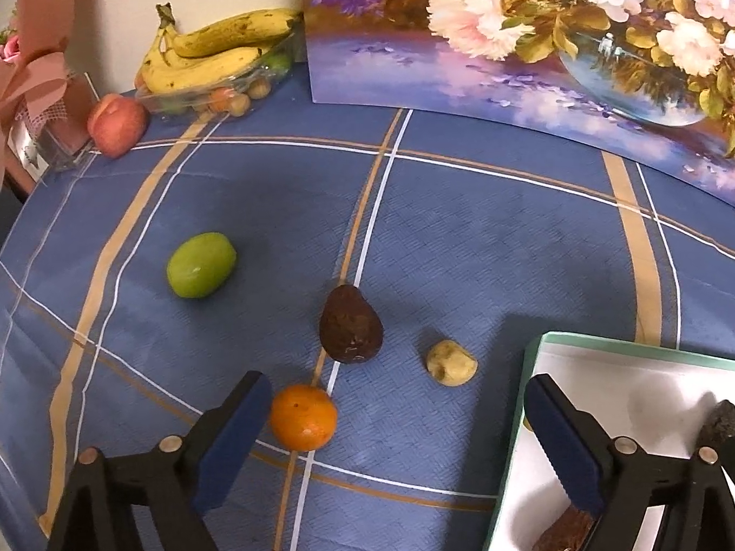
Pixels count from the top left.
Carrying the orange at pixel <302, 417> to the white tray at pixel <654, 351> means a horizontal move to the right in the frame.
Along the image's vertical axis, the green fruit at pixel <201, 264> is displaced from the white tray at pixel <654, 351> in this direction: up.
from the camera's view, the white tray at pixel <654, 351> is, relative to the small yellowish fruit at pixel <450, 362>, on the right.
The orange at pixel <302, 417> is the target; the vertical direction the flower painting needs to travel in the image is down.
For the green fruit at pixel <201, 264> to get to the small yellowish fruit at pixel <450, 362>, it must be dragged across the image to the right.
In the camera's frame, moving the green fruit at pixel <201, 264> to where the dark avocado at pixel <350, 324> is takes 9.9 cm to the right, 3.3 cm down and 1.6 cm back.
